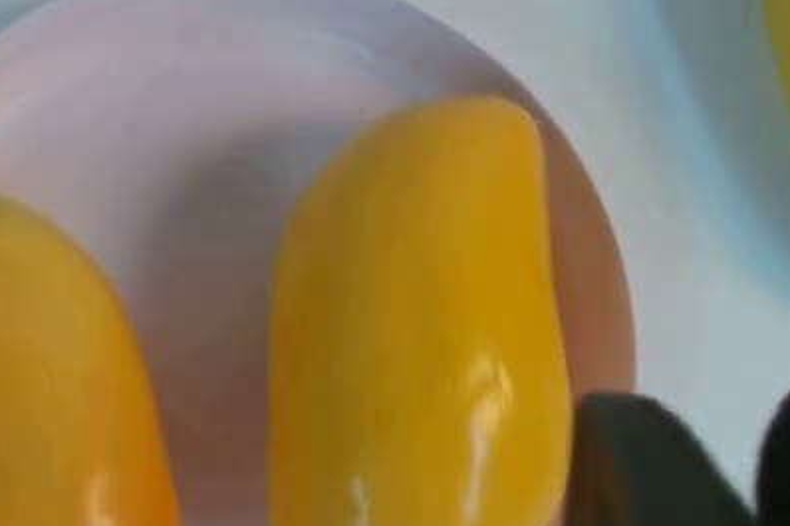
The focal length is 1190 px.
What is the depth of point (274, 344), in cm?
26.0
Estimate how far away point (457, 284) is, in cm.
23.5
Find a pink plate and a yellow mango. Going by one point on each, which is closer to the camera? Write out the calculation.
Pink plate: pixel (159, 108), depth: about 30.2 cm
Yellow mango: pixel (419, 405), depth: about 23.0 cm
Depths: 23.0 < 30.2
Answer: yellow mango
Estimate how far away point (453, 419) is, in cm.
22.7
